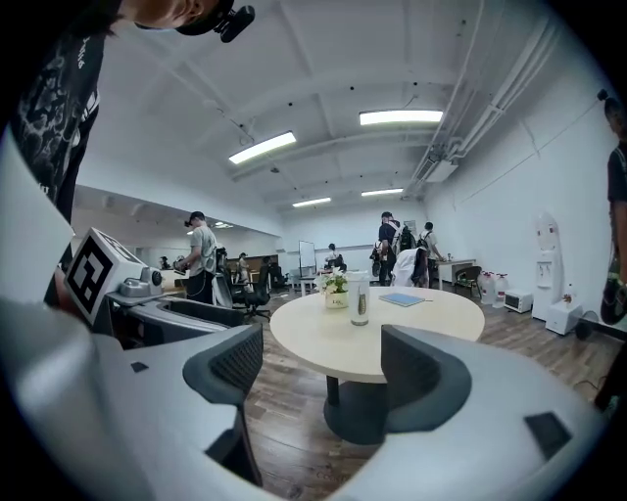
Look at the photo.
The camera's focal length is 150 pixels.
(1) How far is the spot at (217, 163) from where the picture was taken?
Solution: 3.02 m
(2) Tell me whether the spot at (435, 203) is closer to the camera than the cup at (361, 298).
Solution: no
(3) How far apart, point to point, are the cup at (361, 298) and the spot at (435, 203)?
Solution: 5.27 m
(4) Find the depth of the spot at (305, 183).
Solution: 4.50 m
